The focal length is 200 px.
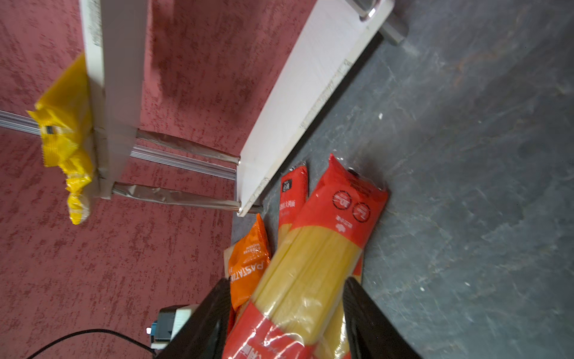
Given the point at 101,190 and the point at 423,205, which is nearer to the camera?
the point at 423,205

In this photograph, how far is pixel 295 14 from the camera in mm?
450

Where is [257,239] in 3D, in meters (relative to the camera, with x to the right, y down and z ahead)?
(-0.060, 0.142, 0.472)

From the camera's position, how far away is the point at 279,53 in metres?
0.518

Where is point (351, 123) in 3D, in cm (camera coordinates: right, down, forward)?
(11.1, -7.8, 33.1)

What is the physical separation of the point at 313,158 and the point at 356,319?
340mm

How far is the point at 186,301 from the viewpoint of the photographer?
659mm

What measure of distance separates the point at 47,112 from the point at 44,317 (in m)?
0.608

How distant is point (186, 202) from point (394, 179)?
42.9 cm

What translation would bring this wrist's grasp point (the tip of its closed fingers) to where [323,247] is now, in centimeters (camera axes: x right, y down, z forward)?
(4.5, 2.4, 12.4)

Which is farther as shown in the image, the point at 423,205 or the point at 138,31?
the point at 138,31

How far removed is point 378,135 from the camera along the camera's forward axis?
0.923ft

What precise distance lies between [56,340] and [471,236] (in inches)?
31.06

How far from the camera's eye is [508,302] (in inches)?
5.90

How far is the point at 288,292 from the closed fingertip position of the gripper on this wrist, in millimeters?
139

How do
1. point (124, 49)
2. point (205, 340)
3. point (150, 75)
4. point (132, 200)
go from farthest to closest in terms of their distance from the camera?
1. point (132, 200)
2. point (150, 75)
3. point (124, 49)
4. point (205, 340)

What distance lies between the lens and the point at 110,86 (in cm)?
27.2

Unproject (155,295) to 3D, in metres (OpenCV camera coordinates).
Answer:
(-0.398, 0.352, 0.627)

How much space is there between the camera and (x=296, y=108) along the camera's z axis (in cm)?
36.8

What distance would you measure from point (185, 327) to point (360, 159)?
11.10 inches

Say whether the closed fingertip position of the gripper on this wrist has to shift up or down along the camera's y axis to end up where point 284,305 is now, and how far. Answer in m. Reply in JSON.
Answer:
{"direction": "down", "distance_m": 0.079}

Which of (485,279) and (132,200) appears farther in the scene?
(132,200)

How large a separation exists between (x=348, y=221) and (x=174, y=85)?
0.589 metres

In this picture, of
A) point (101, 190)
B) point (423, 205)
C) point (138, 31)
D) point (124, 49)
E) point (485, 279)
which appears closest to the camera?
point (485, 279)

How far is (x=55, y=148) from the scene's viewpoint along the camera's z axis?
0.238 meters

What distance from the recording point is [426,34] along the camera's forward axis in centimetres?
25.0

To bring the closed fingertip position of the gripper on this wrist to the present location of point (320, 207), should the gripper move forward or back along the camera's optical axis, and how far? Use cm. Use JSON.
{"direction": "forward", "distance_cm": 13.7}
